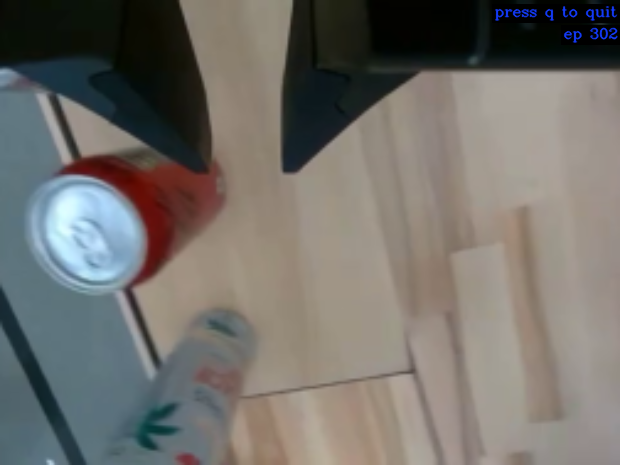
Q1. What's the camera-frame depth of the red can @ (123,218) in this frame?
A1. 17.5 centimetres

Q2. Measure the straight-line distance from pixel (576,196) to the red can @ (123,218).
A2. 32.3 centimetres

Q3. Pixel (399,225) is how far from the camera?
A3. 34.4 centimetres

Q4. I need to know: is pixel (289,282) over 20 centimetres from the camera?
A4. yes

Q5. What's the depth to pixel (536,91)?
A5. 30.8 centimetres

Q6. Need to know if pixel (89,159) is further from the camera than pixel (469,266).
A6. no

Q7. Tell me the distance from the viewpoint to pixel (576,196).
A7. 32.9 centimetres

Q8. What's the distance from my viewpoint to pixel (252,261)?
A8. 31.3 centimetres

